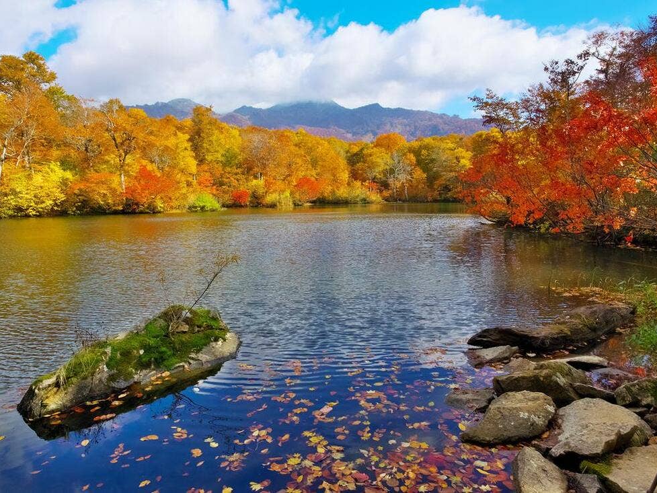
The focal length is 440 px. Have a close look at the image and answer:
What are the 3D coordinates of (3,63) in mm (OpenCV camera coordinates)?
(-43284, -24321, 58062)

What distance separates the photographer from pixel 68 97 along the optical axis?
6547 centimetres

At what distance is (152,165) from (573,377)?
55.6 metres

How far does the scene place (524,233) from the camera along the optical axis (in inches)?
1256

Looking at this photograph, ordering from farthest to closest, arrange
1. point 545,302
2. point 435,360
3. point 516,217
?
point 516,217 > point 545,302 > point 435,360

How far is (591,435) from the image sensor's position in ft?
17.3

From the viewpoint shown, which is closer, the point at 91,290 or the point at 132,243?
the point at 91,290

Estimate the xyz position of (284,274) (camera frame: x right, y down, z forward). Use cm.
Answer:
(-176, 114, 1756)

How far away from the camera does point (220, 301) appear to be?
1370 cm

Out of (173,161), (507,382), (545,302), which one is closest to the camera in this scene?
(507,382)

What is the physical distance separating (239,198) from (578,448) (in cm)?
6543

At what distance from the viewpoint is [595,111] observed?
14.0m

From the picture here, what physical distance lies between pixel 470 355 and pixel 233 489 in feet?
19.4

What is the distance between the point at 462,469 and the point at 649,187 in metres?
14.5

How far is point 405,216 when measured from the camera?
46.8m

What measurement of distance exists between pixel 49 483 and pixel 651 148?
46.5ft

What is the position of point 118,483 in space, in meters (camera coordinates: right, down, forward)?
(-2.52, 2.85, 5.25)

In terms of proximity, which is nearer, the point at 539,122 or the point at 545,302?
the point at 545,302

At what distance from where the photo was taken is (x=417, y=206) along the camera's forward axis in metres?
66.2

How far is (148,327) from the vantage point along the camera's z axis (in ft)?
29.6

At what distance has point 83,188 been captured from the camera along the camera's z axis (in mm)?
48207

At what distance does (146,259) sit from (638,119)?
776 inches

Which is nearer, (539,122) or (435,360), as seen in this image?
(435,360)
